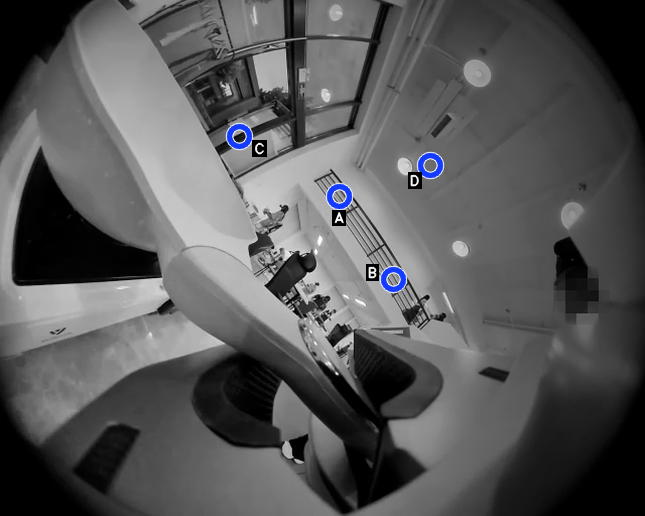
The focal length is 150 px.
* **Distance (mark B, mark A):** 9.7ft
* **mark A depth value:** 14.4ft
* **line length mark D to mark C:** 15.1ft
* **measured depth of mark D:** 10.5ft
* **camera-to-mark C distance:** 7.3ft
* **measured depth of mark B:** 13.5ft
